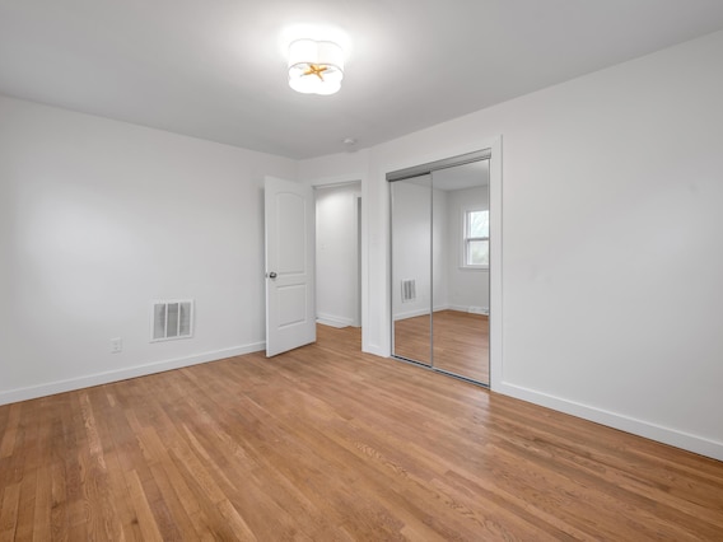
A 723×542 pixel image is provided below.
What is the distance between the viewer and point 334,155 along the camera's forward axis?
4218 millimetres

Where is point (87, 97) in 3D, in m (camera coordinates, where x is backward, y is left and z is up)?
(-2.58, 2.18, 1.38)

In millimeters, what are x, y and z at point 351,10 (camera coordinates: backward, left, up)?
(-1723, 53, 1345)

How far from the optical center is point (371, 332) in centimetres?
403

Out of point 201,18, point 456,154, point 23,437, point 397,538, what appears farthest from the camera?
point 456,154

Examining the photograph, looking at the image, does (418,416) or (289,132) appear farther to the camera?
(289,132)

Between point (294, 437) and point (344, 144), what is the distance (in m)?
3.01

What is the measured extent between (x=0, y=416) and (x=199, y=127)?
285 cm

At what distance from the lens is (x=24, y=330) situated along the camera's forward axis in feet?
8.69

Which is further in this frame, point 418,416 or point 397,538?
point 418,416

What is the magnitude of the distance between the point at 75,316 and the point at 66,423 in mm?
985

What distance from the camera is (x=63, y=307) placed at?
2.81 metres

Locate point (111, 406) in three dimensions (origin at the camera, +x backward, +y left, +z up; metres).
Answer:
(-2.58, 1.98, -1.07)

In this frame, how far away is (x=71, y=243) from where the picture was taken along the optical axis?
9.31 feet

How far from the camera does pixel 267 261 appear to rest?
3784 millimetres

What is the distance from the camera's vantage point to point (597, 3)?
171cm

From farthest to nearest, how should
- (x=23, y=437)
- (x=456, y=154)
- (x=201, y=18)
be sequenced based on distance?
(x=456, y=154), (x=23, y=437), (x=201, y=18)

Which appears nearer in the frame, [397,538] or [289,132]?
[397,538]

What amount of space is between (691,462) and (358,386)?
7.20 ft

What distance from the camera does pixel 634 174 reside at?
7.35ft

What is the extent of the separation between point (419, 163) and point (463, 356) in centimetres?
209

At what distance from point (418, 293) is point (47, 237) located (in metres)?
3.50

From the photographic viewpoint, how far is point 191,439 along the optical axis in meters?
2.13
